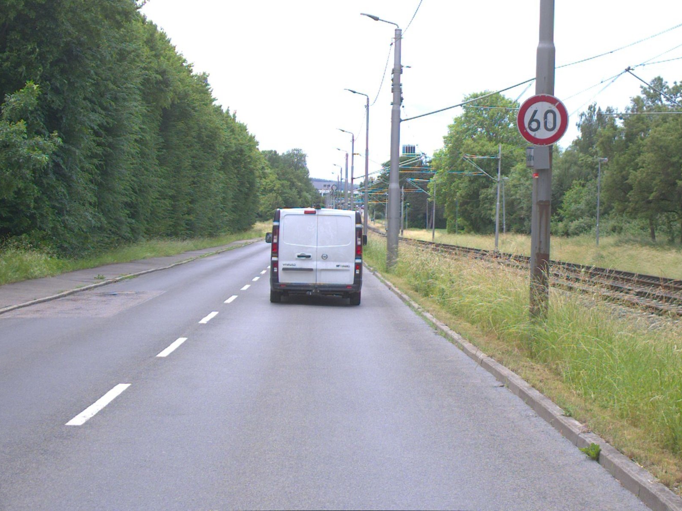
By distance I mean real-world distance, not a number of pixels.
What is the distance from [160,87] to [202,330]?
4895 cm

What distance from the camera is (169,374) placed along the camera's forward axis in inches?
595

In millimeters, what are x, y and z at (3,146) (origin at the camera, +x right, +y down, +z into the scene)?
(-9867, -3160, 42663)

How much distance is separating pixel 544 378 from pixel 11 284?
68.9ft

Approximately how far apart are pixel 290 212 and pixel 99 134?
23.2m

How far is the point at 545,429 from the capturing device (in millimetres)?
11372

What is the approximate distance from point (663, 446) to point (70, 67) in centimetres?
3869

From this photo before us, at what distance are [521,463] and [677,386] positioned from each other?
1373mm

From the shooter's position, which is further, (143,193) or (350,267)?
(143,193)

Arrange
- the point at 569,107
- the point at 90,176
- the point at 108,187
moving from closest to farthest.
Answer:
1. the point at 569,107
2. the point at 90,176
3. the point at 108,187

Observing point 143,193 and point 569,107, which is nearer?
point 569,107

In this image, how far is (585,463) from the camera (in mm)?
9809

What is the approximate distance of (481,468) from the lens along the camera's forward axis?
9.50 meters

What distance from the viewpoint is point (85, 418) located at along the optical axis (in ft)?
37.9

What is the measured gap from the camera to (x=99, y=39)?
50.3 m

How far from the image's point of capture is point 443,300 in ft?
99.1

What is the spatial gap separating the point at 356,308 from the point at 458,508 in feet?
66.6

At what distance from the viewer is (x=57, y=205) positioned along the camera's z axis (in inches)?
1778

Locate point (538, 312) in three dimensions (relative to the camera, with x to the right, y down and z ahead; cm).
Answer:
(218, 62, 1614)

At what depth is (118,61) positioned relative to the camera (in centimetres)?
5036

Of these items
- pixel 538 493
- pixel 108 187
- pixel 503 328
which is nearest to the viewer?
pixel 538 493

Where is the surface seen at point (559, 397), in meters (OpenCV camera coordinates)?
(1.92, 1.25, 12.88)

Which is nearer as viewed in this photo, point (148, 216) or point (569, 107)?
point (569, 107)
